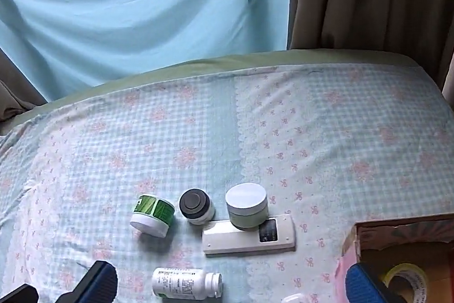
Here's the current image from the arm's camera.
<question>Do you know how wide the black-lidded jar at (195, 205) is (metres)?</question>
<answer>Approximately 0.05 metres.</answer>
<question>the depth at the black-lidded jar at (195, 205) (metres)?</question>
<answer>The depth is 0.46 metres.</answer>
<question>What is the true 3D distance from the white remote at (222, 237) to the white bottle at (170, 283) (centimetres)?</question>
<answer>Just about 12 centimetres.</answer>
